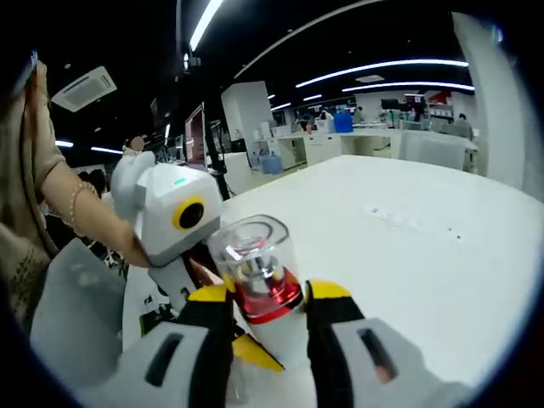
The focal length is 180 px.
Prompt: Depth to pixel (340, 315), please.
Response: The depth is 0.063 m.

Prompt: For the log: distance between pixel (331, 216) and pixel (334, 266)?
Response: They're about 0.164 m apart.

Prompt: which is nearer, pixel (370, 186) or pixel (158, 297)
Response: Pixel (158, 297), by the look of it.

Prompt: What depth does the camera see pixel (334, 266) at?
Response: Approximately 0.258 m.

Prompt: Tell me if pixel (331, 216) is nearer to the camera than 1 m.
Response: Yep

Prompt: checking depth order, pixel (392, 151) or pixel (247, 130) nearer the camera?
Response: That would be pixel (392, 151).

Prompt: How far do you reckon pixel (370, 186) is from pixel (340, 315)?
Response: Straight line: 0.535 m.

